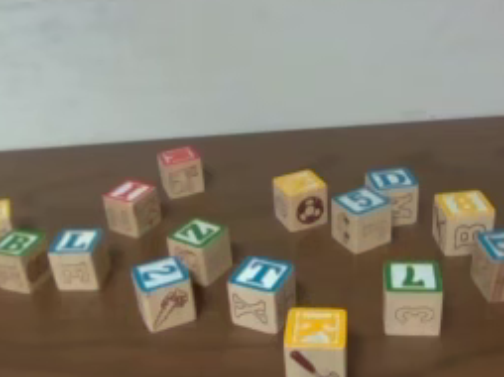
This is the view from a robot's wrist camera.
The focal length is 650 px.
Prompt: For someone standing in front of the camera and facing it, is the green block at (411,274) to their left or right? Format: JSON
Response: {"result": "left"}

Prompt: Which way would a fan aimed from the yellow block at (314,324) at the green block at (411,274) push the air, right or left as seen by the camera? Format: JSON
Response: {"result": "right"}

